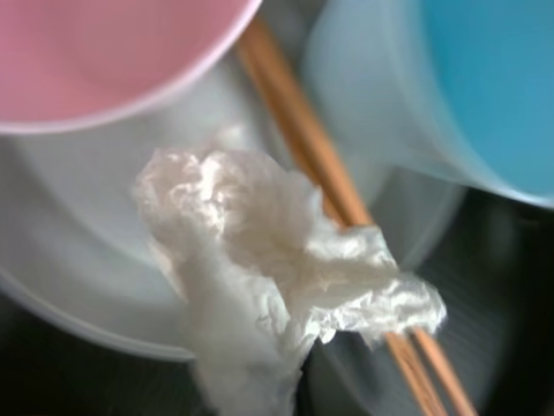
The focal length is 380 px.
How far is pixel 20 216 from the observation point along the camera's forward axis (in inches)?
5.15

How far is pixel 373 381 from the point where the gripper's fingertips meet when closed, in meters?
0.099

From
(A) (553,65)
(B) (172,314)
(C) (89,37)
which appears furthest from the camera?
(B) (172,314)

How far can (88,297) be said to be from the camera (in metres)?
0.140

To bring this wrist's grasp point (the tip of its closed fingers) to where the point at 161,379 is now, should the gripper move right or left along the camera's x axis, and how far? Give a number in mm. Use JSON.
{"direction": "left", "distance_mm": 48}

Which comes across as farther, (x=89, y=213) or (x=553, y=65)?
(x=89, y=213)

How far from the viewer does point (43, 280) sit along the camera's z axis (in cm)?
13.6

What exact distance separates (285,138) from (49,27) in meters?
0.086

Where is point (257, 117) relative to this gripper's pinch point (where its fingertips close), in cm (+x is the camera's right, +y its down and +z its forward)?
(-0.8, -6.8, 4.6)

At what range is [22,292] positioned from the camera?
5.31 inches

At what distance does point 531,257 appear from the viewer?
17.6 cm

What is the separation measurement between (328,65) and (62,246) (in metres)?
0.118

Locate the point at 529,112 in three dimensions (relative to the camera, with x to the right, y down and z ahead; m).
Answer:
(0.063, -0.024, 0.091)

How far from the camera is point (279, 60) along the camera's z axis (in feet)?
0.446

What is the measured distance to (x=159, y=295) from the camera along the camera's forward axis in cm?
14.4

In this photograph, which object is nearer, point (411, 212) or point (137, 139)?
point (137, 139)

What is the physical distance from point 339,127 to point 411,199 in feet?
0.147

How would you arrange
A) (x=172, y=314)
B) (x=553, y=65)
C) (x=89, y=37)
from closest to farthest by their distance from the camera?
(x=553, y=65) → (x=89, y=37) → (x=172, y=314)

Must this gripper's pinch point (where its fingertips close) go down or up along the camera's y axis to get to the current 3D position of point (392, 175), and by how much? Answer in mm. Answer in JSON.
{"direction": "up", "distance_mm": 48}

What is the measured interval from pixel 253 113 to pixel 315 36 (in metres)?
0.037

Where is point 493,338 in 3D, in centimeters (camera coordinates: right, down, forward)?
(10.7, 6.4, 18.1)

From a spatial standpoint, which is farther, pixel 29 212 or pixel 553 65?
pixel 29 212

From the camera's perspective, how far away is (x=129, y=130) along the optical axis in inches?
5.21

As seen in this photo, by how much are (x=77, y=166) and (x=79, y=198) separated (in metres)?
0.011

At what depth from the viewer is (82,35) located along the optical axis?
124mm

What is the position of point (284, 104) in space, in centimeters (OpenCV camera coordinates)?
(0.3, -3.8, 13.7)
